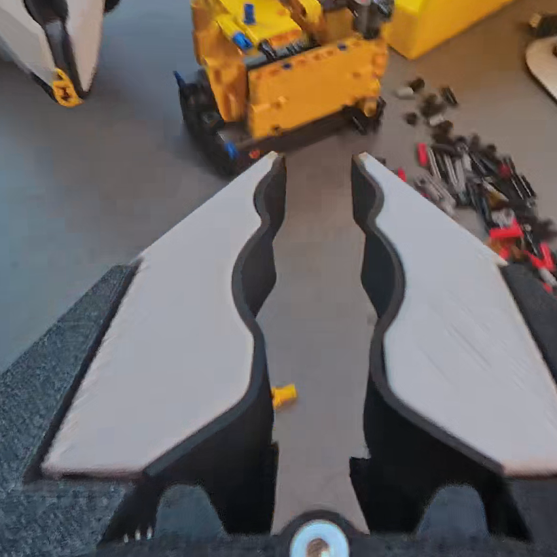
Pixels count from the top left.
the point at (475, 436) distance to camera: 68 mm.
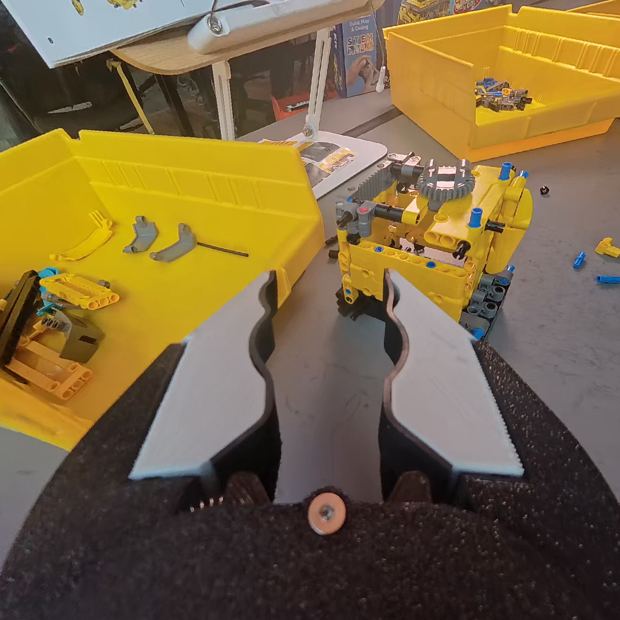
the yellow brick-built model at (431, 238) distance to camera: 156 mm.
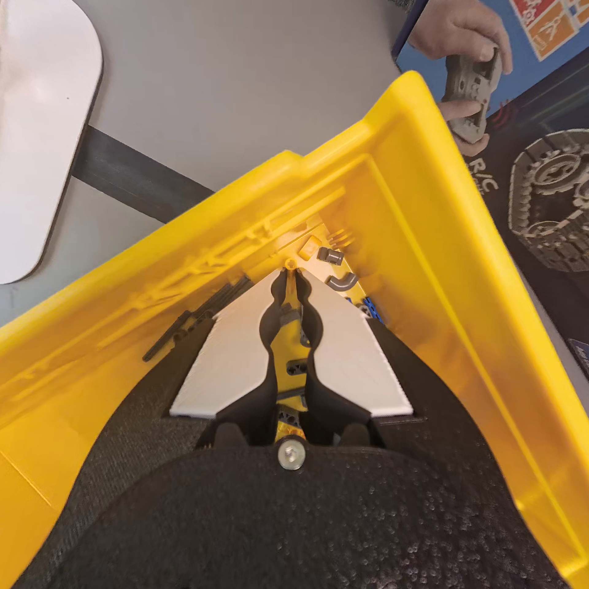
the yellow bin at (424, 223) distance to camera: 78 mm.
